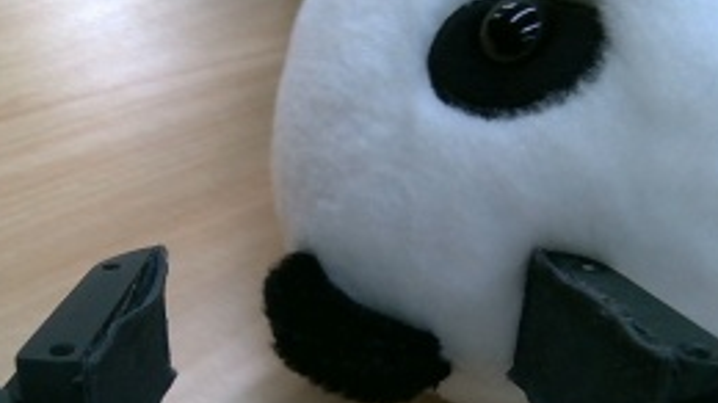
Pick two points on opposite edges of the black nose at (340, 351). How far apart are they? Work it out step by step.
Actual size ≈ 1.6 cm
Edge pixels: (319, 384), (367, 310)
Size in the image = sqrt((367 - 319)^2 + (384 - 310)^2) = 88 px
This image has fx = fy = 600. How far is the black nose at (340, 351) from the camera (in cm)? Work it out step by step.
Distance = focal length * actual size / size in the image = 600 * 1.6 / 88 = 10.9 cm
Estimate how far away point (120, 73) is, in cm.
19.9
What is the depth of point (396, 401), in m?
0.12
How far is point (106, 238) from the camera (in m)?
0.17
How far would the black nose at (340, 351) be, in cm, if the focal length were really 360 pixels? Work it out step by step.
Distance = focal length * actual size / size in the image = 360 * 1.6 / 88 = 6.5 cm
